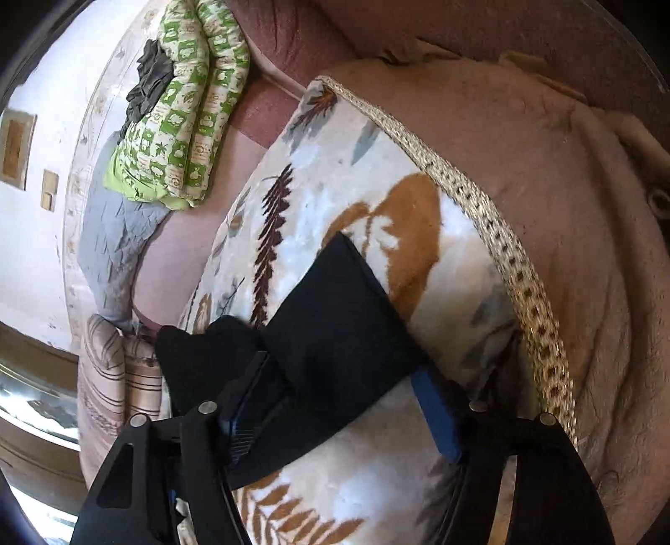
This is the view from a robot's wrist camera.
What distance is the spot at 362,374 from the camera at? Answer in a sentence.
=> The depth of the spot at 362,374 is 130 mm.
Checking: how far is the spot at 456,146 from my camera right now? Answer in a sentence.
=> In camera coordinates, the spot at 456,146 has a depth of 125 mm.
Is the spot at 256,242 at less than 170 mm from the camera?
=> No.
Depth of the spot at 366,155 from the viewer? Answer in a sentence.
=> The picture puts the spot at 366,155 at a depth of 190 mm.
